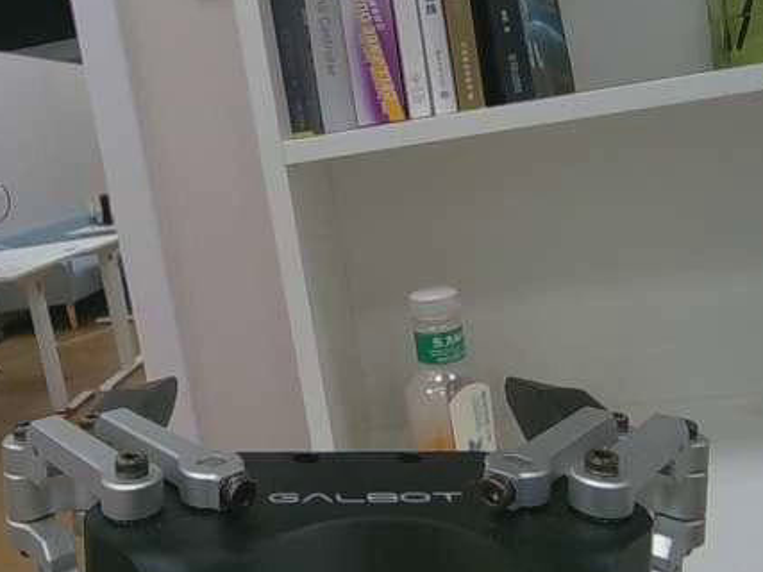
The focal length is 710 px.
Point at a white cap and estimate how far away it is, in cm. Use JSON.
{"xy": [436, 301], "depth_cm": 57.1}
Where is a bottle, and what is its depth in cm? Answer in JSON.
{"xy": [449, 403], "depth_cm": 56.3}
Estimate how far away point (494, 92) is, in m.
0.570
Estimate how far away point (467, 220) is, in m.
0.768
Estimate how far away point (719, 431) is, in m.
0.661
